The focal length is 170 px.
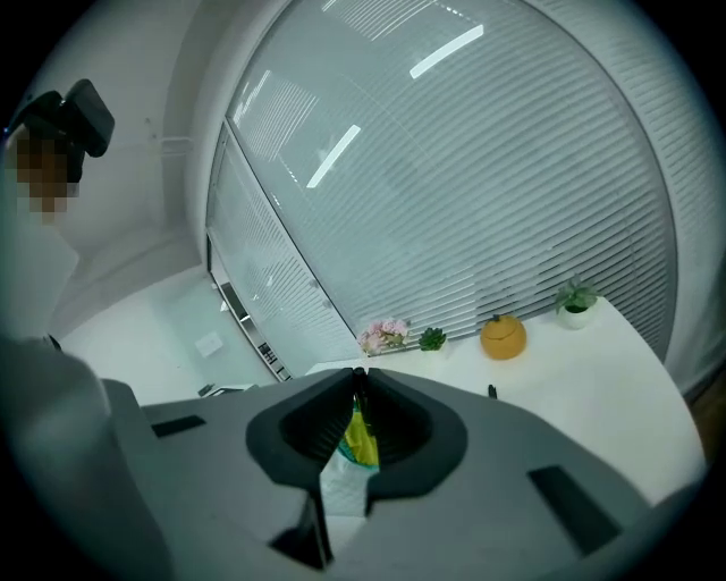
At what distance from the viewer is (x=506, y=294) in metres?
0.34

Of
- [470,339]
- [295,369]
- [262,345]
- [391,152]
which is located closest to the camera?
[391,152]

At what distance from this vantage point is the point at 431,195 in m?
0.35

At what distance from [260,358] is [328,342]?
1.87 m

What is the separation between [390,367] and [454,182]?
1.776 feet

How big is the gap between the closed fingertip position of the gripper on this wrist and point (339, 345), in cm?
70.3

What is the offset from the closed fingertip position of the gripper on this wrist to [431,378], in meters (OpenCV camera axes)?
(0.172, 0.164, 0.263)

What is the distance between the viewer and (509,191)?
0.26m

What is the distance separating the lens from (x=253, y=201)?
73.3cm

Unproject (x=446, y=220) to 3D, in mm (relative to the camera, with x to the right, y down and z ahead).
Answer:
(194, -158, 361)

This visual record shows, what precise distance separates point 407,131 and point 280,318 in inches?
43.17

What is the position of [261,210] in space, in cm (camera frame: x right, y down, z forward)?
(-49.4, -37.9, 72.0)

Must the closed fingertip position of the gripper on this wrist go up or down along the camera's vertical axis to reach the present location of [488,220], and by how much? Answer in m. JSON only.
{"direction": "up", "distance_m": 0.201}

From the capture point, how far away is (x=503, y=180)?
261 millimetres

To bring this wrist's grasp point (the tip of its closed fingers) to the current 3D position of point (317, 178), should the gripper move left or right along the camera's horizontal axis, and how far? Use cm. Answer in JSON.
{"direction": "left", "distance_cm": 14.3}

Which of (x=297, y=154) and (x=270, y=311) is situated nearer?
(x=297, y=154)

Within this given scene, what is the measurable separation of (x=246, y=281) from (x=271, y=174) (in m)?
0.85

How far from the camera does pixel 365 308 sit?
60.4 centimetres

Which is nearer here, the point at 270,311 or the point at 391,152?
the point at 391,152

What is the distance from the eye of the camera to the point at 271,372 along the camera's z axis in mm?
2062

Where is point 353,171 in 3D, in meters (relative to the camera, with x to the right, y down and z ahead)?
(-0.027, -0.327, 0.426)

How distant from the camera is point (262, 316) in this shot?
3.943 feet

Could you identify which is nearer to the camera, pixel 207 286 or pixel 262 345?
pixel 207 286

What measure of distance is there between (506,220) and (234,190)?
4.269 ft

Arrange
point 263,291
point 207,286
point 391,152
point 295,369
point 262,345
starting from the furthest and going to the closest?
1. point 262,345
2. point 207,286
3. point 295,369
4. point 263,291
5. point 391,152

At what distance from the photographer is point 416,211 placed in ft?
1.27

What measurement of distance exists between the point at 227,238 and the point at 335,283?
113.2 cm
